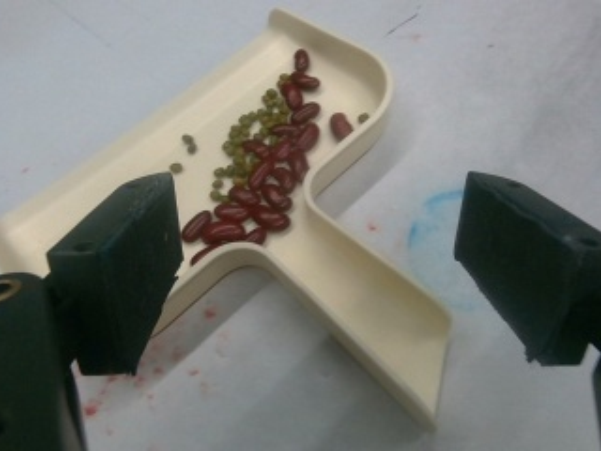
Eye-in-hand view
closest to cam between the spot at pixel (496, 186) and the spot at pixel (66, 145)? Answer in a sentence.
The nearer one is the spot at pixel (496, 186).
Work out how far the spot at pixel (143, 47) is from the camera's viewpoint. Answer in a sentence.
It's 243 millimetres away.
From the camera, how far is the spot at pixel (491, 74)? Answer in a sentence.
It's roughly 188 millimetres from the lens.
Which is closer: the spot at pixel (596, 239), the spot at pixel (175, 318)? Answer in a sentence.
The nearer one is the spot at pixel (596, 239).
